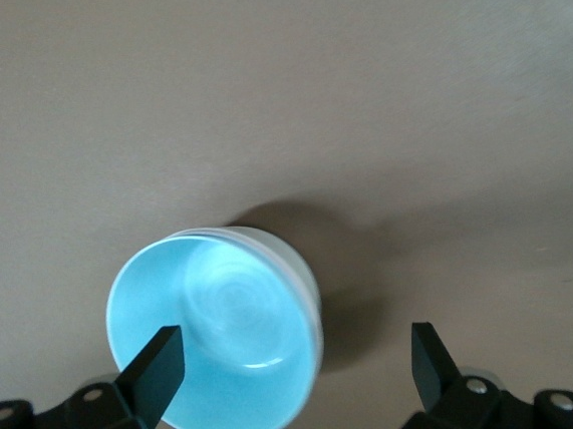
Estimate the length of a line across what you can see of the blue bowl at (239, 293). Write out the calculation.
Physical size ≈ 11.9 cm
Opposite edges: (107, 328), (320, 328)
Apparent size = 320 - 107 = 213 px
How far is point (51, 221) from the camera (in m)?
0.29
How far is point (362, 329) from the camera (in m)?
0.24
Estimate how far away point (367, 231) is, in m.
0.23
